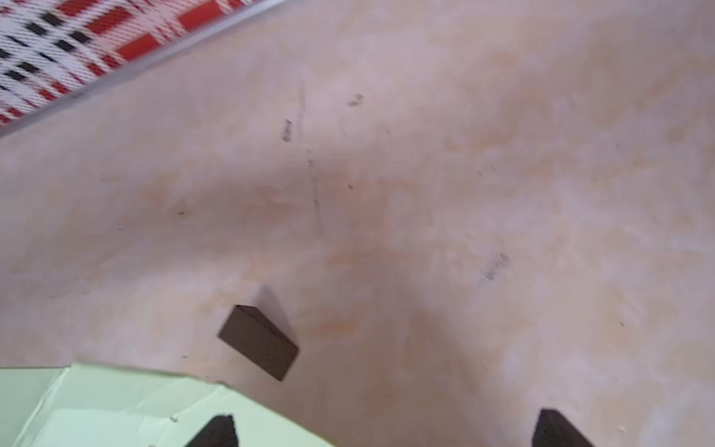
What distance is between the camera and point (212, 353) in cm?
35.6

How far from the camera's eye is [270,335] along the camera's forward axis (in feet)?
1.048

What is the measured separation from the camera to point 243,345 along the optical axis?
1.062 ft

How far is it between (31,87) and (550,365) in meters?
0.782

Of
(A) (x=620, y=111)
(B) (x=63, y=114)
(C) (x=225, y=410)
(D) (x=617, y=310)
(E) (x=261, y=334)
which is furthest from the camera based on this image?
(B) (x=63, y=114)

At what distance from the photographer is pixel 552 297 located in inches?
9.84

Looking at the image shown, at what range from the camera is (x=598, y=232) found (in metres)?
0.247

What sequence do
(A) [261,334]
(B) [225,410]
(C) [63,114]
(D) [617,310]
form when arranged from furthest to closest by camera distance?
1. (C) [63,114]
2. (A) [261,334]
3. (D) [617,310]
4. (B) [225,410]

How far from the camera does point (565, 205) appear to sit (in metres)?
0.260

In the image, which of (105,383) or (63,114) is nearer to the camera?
(105,383)

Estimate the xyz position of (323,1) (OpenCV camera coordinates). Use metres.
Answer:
(-0.035, -0.223, 0.413)

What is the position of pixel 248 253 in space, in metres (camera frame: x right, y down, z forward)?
(-0.100, 0.026, 0.368)

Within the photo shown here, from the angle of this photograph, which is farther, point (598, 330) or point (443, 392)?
point (443, 392)

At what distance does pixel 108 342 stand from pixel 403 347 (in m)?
0.324

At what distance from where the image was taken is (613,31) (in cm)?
27.5

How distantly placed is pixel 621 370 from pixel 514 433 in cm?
7.4

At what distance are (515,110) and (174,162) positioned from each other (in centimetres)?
36.3

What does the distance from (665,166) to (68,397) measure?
1.134ft

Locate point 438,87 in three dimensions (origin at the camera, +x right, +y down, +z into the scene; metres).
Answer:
(0.071, -0.110, 0.327)

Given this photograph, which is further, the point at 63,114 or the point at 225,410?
the point at 63,114

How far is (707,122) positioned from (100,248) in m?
0.578

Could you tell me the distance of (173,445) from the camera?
0.171m

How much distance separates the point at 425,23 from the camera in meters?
0.349
